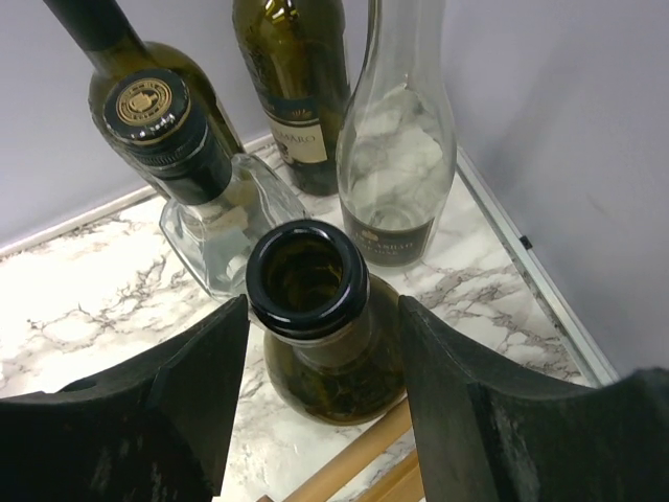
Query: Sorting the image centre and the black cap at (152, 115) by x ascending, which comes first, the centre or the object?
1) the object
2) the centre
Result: 1
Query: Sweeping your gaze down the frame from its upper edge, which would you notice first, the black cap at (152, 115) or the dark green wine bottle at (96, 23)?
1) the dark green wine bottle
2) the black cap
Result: 1
